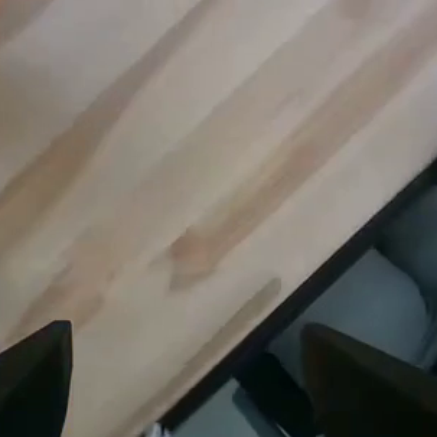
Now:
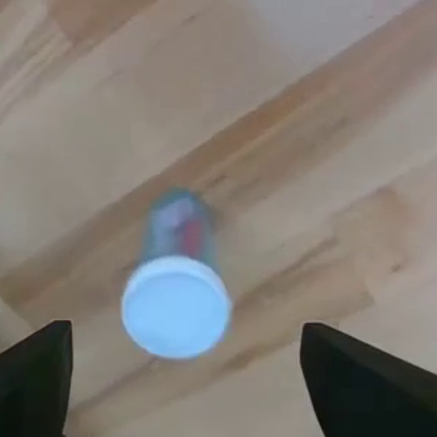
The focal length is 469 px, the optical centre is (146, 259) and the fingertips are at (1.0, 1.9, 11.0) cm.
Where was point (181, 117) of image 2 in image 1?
out of view
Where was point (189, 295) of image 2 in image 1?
out of view
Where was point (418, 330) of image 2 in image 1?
[140, 311]
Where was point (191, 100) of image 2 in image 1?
out of view
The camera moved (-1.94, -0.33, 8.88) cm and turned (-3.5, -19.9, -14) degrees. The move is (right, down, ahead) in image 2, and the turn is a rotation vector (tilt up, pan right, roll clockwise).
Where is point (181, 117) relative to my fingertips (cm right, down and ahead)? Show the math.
Same point in image 1: out of view, so can't triangulate
Estimated depth ≈ 15.0 cm
Right of the camera = (x - centre x) · depth / focal length = (181 - 146) · 15.0 / 469 = 1.1 cm
Down from the camera = (y - centre y) · depth / focal length = (117 - 259) · 15.0 / 469 = -4.5 cm
Offset = (right, down, depth) - fingertips = (1.1, -4.5, 15.0) - (1.0, 1.9, 11.0) = (0.1, -6.4, 4.0) cm
Is that point where the fingertips would close? no
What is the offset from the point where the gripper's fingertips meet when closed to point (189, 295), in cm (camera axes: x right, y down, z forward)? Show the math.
Same point in image 1: out of view, so can't triangulate
Estimated depth ≈ 11.1 cm
Right of the camera = (x - centre x) · depth / focal length = (189 - 146) · 11.1 / 469 = 1.0 cm
Down from the camera = (y - centre y) · depth / focal length = (295 - 259) · 11.1 / 469 = 0.9 cm
Offset = (right, down, depth) - fingertips = (1.0, 0.9, 11.1) - (1.0, 1.9, 11.0) = (0.0, -1.0, 0.1) cm
Is that point where the fingertips would close? yes
